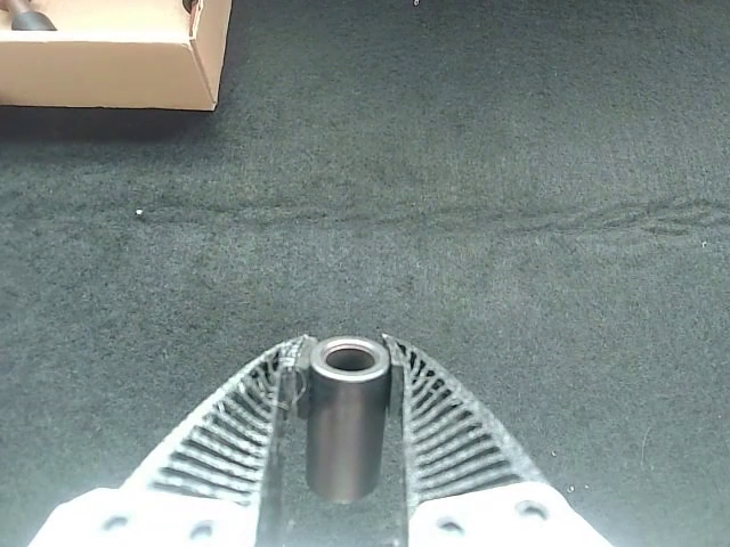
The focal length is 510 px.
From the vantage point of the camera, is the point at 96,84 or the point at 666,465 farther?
the point at 96,84

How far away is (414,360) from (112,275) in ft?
0.51

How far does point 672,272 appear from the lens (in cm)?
23.0

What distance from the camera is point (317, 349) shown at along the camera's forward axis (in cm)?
12.0

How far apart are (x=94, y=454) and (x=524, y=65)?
0.27 m

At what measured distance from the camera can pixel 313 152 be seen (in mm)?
248

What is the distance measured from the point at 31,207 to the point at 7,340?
0.199 ft

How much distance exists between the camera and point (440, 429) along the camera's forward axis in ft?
0.32

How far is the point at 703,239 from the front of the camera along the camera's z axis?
238 millimetres

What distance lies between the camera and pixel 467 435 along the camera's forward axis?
9.4 cm

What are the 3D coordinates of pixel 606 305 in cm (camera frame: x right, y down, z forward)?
(9.8, 1.4, 22.2)

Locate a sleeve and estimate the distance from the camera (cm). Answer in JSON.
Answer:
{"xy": [346, 433], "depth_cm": 11.9}

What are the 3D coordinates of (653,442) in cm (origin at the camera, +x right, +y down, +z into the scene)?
(10.5, 6.5, 19.8)

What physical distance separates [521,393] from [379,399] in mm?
104

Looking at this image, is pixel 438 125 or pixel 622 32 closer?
pixel 438 125

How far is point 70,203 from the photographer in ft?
0.75

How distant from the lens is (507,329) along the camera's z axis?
0.705 ft

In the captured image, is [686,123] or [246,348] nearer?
[246,348]
